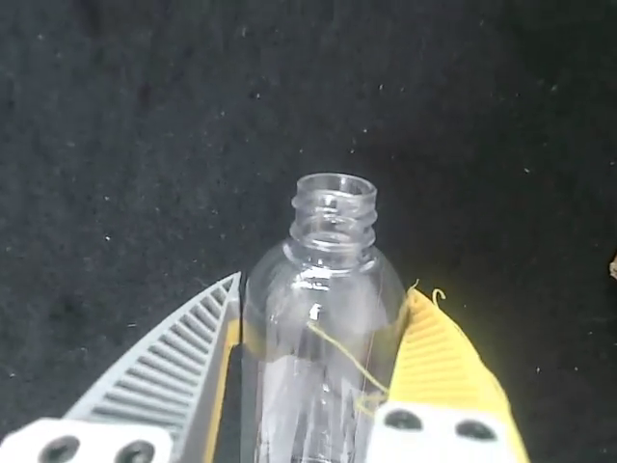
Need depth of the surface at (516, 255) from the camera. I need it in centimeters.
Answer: 13.8 centimeters
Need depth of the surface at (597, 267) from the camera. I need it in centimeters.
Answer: 14.0 centimeters
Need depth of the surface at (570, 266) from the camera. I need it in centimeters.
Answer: 14.0 centimeters
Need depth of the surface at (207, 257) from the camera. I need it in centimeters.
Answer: 13.7 centimeters
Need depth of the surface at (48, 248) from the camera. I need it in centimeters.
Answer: 13.5 centimeters
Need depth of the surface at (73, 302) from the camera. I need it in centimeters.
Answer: 14.1 centimeters
